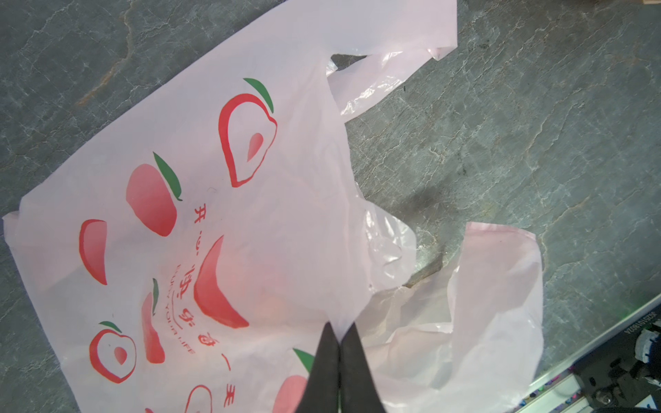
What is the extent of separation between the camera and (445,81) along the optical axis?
0.274 meters

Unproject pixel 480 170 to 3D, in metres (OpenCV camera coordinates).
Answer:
(0.174, -0.037, 0.273)

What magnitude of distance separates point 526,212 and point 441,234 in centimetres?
10.6

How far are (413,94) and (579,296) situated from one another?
299mm

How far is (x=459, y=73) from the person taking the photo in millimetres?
275

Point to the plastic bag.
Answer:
[250, 214]

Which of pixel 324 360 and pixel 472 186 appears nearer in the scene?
pixel 324 360

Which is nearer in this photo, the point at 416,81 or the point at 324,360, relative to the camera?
the point at 324,360

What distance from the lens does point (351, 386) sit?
0.065 metres

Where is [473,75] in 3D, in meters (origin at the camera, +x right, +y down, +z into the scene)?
(0.168, -0.143, 0.276)

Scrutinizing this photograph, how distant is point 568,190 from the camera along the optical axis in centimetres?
27.8

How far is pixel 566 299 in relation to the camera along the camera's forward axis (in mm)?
274

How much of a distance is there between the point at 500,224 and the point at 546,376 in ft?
0.573

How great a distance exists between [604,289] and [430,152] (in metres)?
0.260

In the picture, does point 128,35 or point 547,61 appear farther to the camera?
point 547,61

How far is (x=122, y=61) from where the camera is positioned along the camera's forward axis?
0.842 feet

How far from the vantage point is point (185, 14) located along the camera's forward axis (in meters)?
0.261

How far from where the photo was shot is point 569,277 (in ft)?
0.902
